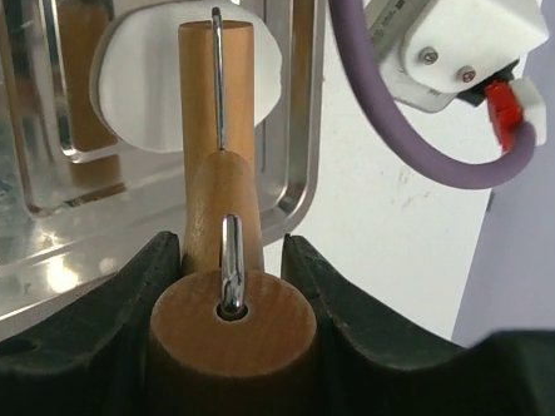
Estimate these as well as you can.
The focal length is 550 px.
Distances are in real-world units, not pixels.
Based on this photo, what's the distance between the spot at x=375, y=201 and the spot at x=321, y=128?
roughly 10.9 cm
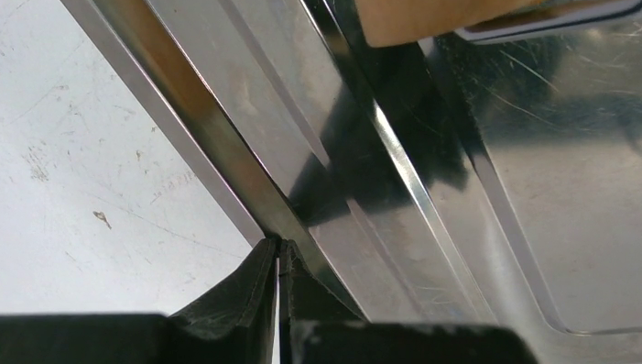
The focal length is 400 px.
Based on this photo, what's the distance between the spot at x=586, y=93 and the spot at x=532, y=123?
roughly 1.3 cm
